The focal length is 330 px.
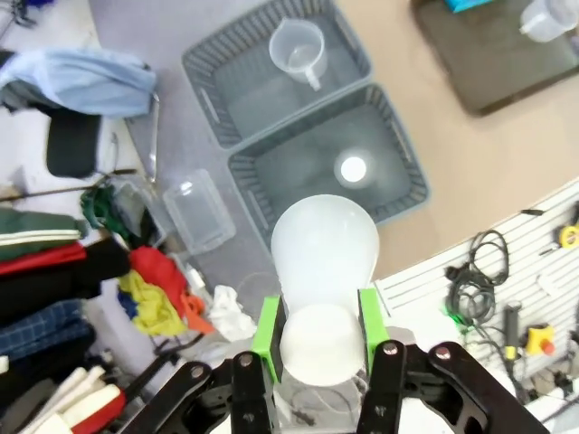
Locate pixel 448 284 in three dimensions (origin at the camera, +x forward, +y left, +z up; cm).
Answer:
(77.3, -40.2, -16.0)

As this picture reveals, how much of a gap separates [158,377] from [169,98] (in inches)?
71.28

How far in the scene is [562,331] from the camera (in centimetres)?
72.0

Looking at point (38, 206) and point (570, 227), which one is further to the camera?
point (38, 206)

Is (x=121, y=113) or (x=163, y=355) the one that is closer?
(x=121, y=113)

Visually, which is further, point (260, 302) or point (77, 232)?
point (260, 302)

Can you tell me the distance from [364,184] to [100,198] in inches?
61.83

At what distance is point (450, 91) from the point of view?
580mm

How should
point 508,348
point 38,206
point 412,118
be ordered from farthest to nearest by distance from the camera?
point 38,206, point 508,348, point 412,118

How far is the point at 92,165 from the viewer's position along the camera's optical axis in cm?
136.5

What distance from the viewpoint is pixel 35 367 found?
81.0 centimetres

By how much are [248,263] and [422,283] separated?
106.0cm

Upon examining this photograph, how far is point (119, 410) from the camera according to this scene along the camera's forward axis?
1.089 m

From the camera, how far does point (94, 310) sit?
80.19 inches

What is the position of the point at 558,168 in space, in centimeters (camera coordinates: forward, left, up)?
(55.1, -59.2, 11.9)

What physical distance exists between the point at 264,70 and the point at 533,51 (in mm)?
605

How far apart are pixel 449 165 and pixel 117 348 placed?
2.384m

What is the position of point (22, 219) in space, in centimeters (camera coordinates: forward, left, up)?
(88.6, 95.8, 1.0)

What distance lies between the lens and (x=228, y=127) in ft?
2.096

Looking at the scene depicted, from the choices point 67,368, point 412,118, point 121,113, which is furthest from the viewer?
point 121,113

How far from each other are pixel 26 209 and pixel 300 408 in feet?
8.169

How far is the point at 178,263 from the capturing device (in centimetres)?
163.4

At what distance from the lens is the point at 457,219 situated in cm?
62.7
